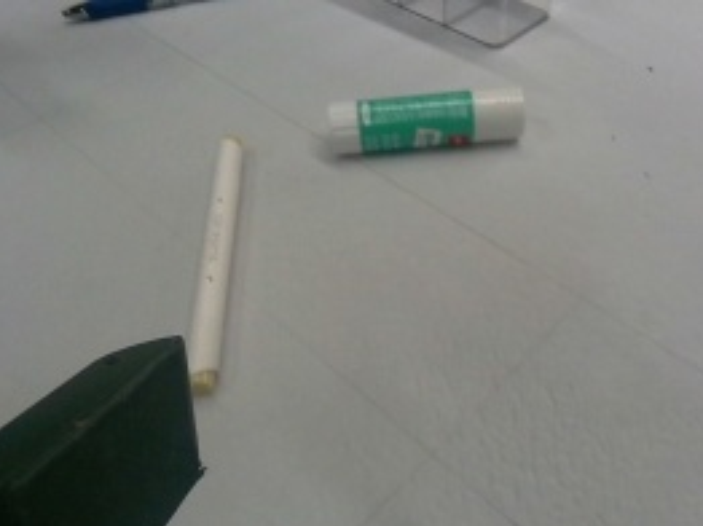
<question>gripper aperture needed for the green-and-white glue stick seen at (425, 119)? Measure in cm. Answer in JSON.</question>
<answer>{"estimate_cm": 2.5}</answer>
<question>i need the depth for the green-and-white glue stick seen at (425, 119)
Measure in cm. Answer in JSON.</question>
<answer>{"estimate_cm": 28.3}</answer>
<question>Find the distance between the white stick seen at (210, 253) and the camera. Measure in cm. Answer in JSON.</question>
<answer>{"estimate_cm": 24.7}</answer>
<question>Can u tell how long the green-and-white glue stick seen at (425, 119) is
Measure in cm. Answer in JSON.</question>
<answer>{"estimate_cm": 10.0}</answer>
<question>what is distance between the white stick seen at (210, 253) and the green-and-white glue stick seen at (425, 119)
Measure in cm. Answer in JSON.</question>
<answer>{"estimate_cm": 12.0}</answer>
